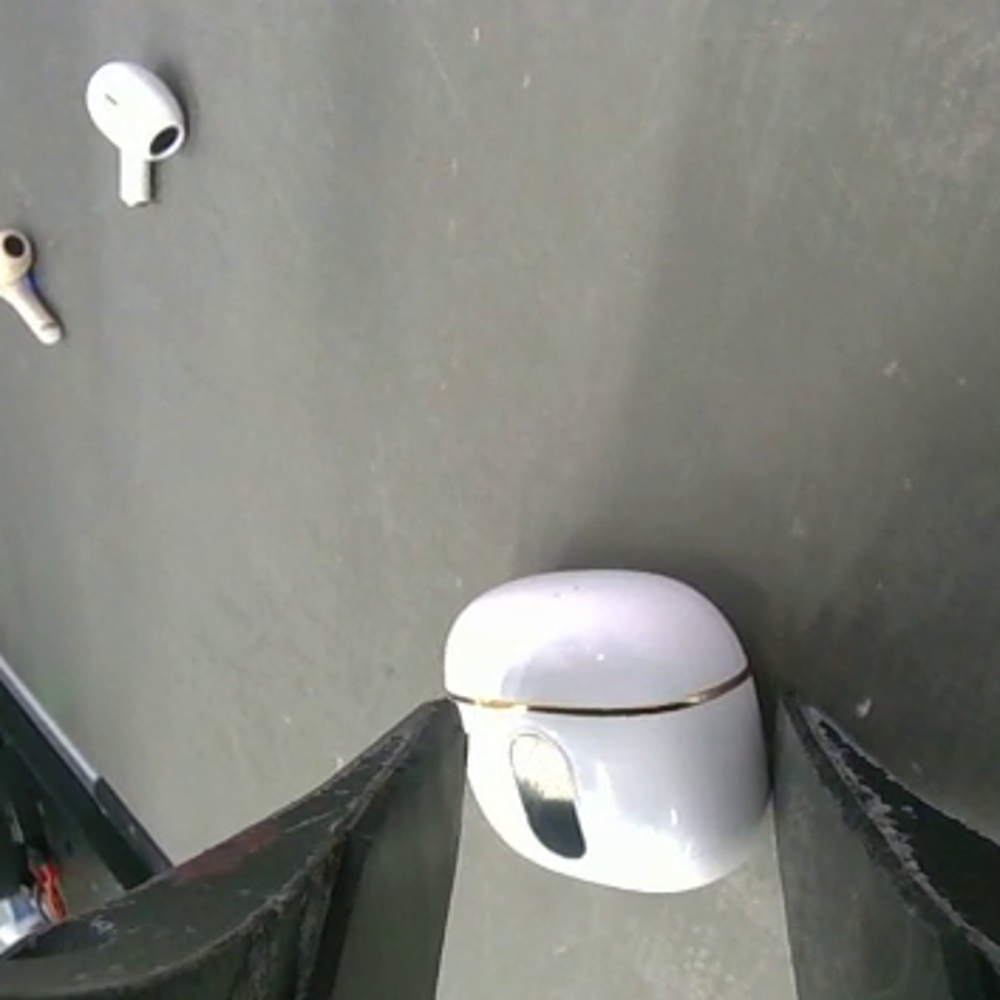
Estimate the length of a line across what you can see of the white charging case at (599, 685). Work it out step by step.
Physical size ≈ 4.4 cm
Edge pixels: (583, 575), (631, 888)
Size in pixels = √((631 − 583)² + (888 − 575)²) = 317 px
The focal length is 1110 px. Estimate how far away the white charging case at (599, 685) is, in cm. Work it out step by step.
Distance from the camera = focal length × physical size ÷ size in pixels = 1110 × 4.4 ÷ 317 = 15.4 cm
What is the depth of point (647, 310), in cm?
15.0
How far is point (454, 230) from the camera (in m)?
0.172
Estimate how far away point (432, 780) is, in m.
0.125
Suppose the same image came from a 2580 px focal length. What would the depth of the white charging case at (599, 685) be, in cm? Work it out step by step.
Distance from the camera = focal length × physical size ÷ size in pixels = 2580 × 4.4 ÷ 317 = 35.8 cm
